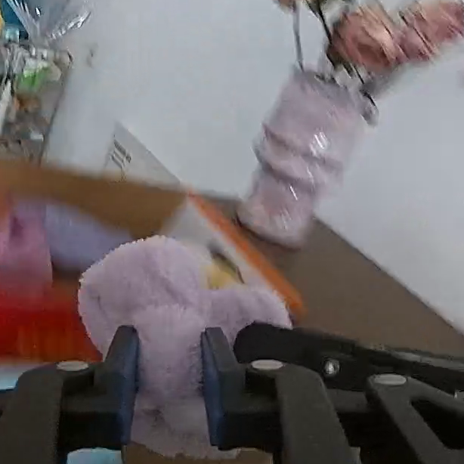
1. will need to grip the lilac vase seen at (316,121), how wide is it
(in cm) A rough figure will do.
13 centimetres
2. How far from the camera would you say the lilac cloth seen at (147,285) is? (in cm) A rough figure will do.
16 centimetres
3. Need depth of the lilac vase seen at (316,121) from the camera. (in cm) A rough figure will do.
74 centimetres
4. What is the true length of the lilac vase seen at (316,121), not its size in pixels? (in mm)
240 millimetres
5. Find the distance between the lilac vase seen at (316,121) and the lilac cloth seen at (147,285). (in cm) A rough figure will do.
63 centimetres
